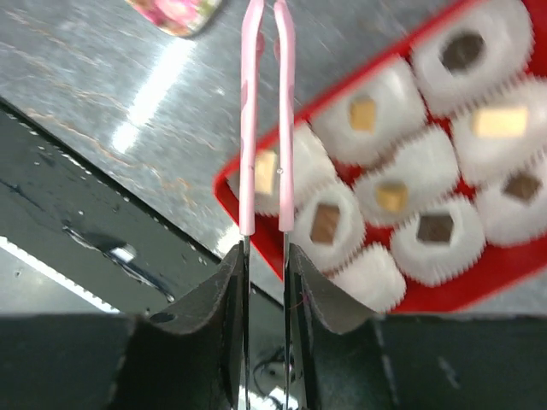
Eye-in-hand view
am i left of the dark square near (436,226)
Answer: yes
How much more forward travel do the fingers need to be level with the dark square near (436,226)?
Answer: 0.096 meters from the fingertips.
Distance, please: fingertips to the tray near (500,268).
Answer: Approximately 0.231 meters.
